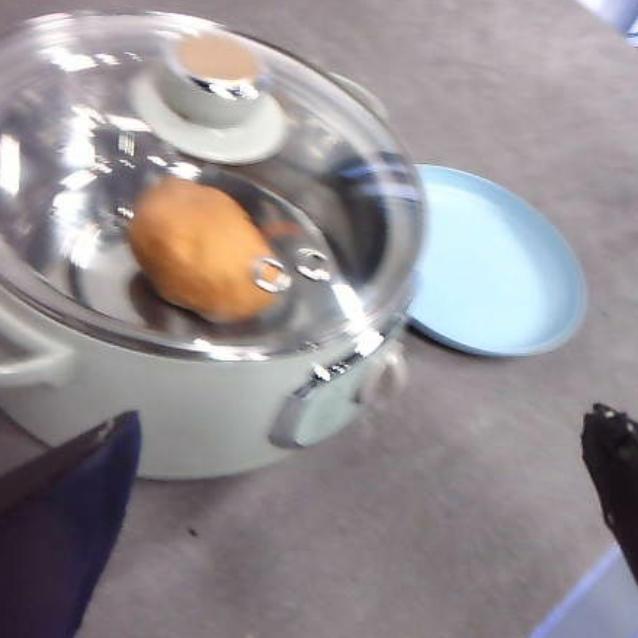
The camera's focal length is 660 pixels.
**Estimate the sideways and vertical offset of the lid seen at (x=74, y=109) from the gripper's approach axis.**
Left 16.2 cm, then up 4.0 cm

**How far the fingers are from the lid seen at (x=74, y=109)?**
~31.6 cm

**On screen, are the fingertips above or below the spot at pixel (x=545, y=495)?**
Above

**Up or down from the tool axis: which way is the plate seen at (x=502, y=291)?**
Down

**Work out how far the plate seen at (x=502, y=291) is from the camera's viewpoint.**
~54.5 cm

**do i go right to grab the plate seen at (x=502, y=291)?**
Yep

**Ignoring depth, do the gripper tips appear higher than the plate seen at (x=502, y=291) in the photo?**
Nope

